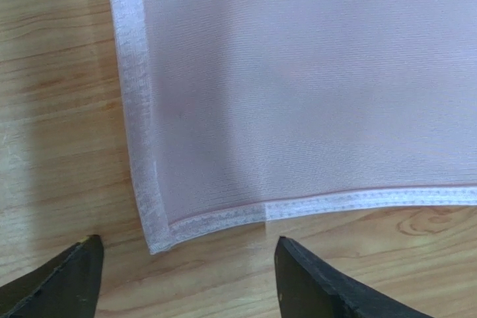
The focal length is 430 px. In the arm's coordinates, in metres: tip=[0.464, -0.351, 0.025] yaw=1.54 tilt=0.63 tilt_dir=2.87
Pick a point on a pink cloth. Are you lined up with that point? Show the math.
Pink cloth: pixel (353, 79)
Going straight down, the gripper lands at: (184, 236)
Error right in the image ≈ 0.058 m
Error up in the image ≈ 0.057 m
Image right, in the arm's axes = (cos(yaw), sin(yaw)) = (cos(1.54), sin(1.54)) = (0.031, 1.000)
Image up, in the arm's axes = (-sin(yaw), cos(yaw)) = (-1.000, 0.031)
Move = error right · image right + error up · image up = 0.058 · (0.031, 1.000) + 0.057 · (-1.000, 0.031) = (-0.055, 0.060) m
Goal = tip + move = (0.464, -0.351) + (-0.055, 0.060) = (0.409, -0.291) m
Distance to move = √((-0.055)² + 0.060²) = 0.081 m
Lined up (within 0.02 m)? 0.081 ≥ 0.02, so no
